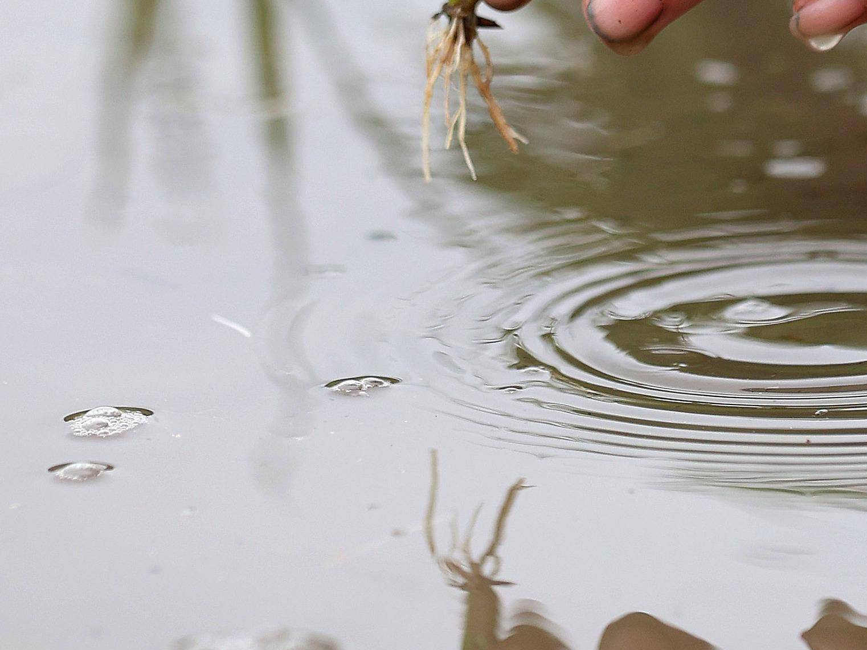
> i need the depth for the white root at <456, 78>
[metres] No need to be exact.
~0.63m.
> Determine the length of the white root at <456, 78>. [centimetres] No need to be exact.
~4cm.
